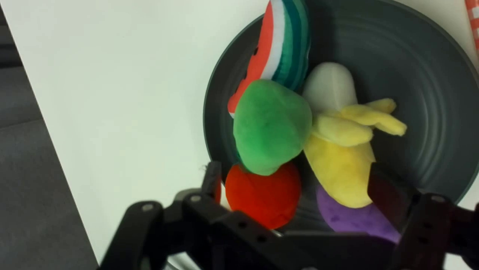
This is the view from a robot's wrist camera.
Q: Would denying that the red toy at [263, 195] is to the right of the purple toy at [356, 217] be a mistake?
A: no
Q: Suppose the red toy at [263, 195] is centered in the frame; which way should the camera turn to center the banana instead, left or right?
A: right
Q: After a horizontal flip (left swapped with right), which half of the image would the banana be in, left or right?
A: left
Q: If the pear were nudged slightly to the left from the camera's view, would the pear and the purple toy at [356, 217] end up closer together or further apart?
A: further apart
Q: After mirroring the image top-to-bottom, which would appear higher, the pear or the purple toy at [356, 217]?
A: the purple toy
